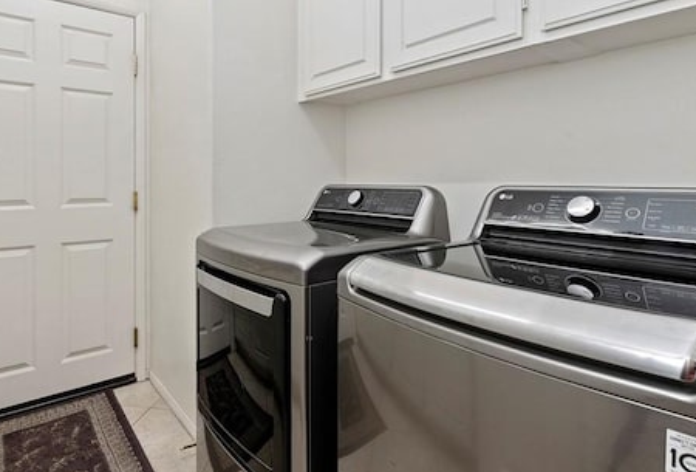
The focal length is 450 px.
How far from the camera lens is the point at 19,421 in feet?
6.96

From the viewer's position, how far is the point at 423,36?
4.65 ft

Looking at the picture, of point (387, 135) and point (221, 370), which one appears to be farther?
point (387, 135)

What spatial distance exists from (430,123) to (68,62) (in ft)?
6.09

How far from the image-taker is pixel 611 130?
130 cm

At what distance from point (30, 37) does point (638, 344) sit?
8.75 ft

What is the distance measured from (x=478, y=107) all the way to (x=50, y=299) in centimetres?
222

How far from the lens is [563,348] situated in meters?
0.64

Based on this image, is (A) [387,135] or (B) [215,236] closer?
(B) [215,236]

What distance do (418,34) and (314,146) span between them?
77 centimetres

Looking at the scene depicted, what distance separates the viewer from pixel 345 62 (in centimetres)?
170

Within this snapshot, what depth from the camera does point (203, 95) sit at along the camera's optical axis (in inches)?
71.2

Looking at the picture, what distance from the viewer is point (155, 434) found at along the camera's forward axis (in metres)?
2.05

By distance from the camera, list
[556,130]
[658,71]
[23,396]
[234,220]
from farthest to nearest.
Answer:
[23,396] > [234,220] > [556,130] > [658,71]

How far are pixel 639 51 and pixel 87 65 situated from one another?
242 centimetres

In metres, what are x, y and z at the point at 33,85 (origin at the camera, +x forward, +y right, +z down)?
(2.10, -1.55, -0.74)

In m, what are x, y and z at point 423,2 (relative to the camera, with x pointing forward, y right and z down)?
(1.40, 0.24, -0.76)

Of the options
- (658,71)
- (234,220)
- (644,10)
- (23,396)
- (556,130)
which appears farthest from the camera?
(23,396)

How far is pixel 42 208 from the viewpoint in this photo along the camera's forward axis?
7.16ft

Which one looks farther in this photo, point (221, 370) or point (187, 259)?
point (187, 259)

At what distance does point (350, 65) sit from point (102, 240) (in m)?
1.63

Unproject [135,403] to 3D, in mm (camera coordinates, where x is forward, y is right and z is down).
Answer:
(2314, -1078, 835)

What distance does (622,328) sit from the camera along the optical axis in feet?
1.98
